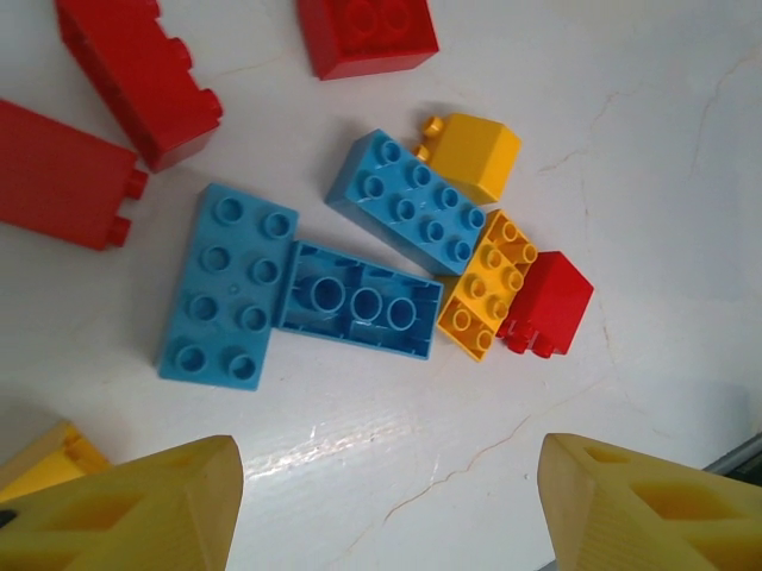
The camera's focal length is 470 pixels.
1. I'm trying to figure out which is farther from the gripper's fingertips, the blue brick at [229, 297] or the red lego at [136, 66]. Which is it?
red lego
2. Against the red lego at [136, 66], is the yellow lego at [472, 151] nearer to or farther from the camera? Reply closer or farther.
farther
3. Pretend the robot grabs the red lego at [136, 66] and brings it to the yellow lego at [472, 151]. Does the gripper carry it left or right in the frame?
right
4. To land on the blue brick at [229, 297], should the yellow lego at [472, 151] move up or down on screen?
down
